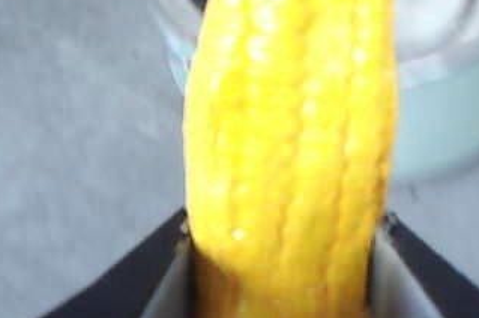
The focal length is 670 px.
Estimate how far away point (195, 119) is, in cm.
10.9
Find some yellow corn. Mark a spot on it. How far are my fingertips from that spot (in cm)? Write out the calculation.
Where the fingertips would meet: at (296, 255), depth ~ 12.3 cm
Yellow corn: at (290, 92), depth ~ 10.6 cm
Ahead = object depth - fingertip depth = 10.6 - 12.3 = -1.7 cm
Right of the fingertips ~ -0.1 cm
Down from the fingertips ~ -3.0 cm
Total distance = sqrt(ahead**2 + right**2 + down**2) = sqrt((-1.7)**2 + (-0.1)**2 + (-3.0)**2) = 3.4 cm
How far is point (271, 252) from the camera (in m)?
0.11
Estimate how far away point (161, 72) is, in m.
0.46
